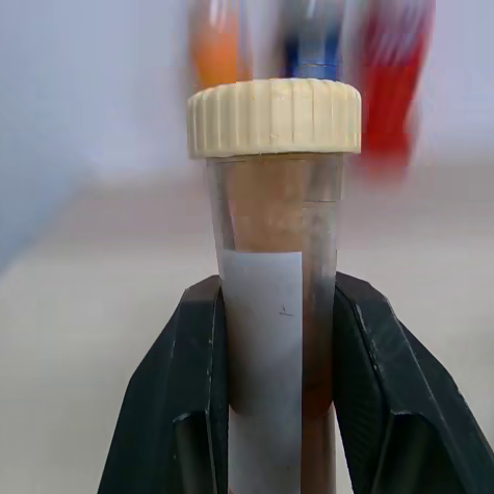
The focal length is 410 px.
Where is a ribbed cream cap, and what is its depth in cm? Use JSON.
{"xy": [294, 114], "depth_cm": 6.6}
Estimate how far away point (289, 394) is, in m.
0.08
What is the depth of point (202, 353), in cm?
6.6
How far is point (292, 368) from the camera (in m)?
0.08
